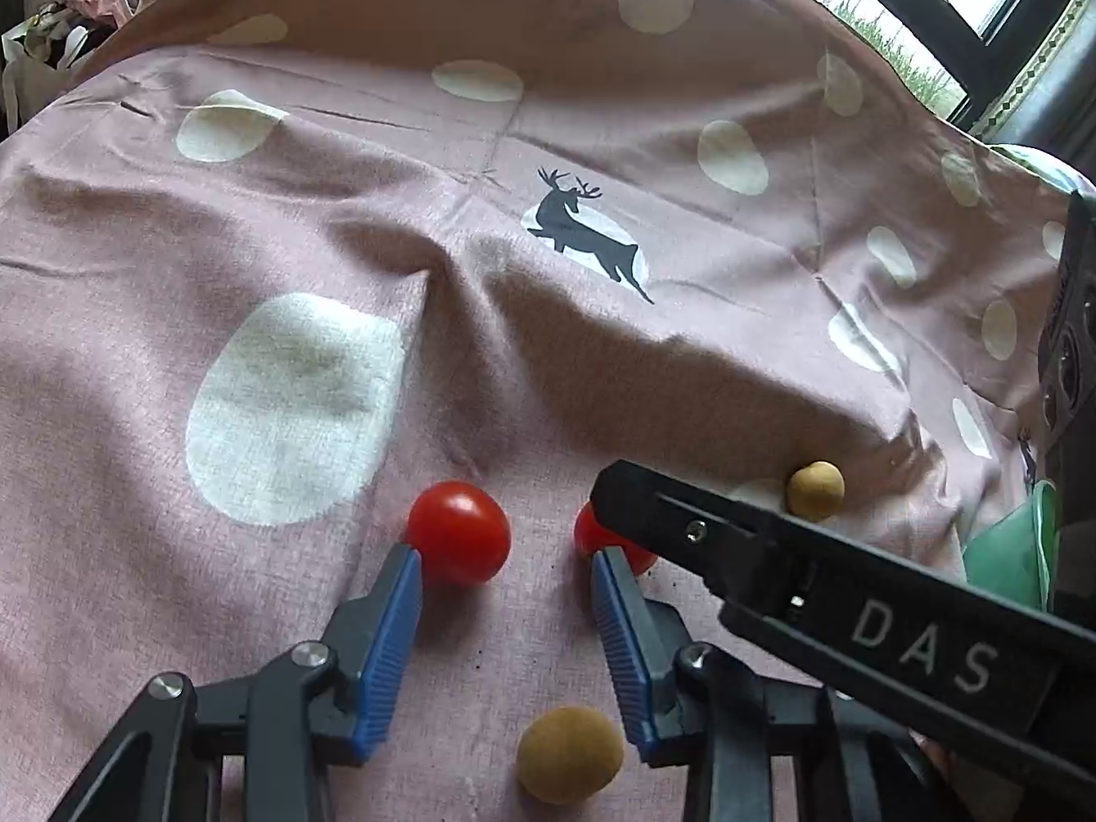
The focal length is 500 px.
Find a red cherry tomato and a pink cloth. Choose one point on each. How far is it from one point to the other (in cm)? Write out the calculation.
Red cherry tomato: pixel (457, 525), depth ≈ 12.0 cm
Pink cloth: pixel (289, 273), depth ≈ 14.2 cm
Difference across the image ≈ 9.3 cm
Depth difference = 14.2 - 12.0 = 2.2 cm
Straight-line distance = sqrt(difference across the image^2 + depth difference^2) = sqrt(9.3^2 + 2.2^2) = 9.6 cm
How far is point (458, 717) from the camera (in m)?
0.117
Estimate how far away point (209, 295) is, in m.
0.137
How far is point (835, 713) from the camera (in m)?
0.062
